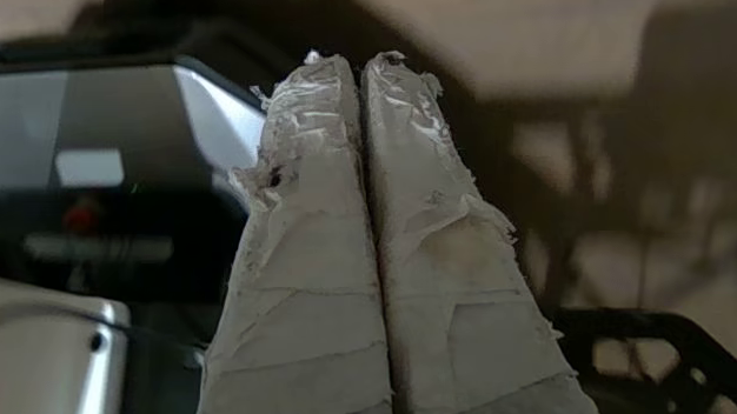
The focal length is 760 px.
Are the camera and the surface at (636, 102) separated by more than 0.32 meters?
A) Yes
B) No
A
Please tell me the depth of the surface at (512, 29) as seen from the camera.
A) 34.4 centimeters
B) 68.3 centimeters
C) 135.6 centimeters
B
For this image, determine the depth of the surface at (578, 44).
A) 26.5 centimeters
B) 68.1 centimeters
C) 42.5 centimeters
B
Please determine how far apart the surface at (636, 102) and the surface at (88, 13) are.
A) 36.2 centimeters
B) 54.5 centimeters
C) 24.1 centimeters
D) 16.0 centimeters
B
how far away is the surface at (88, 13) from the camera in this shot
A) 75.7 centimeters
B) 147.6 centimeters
A
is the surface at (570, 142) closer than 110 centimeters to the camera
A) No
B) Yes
B
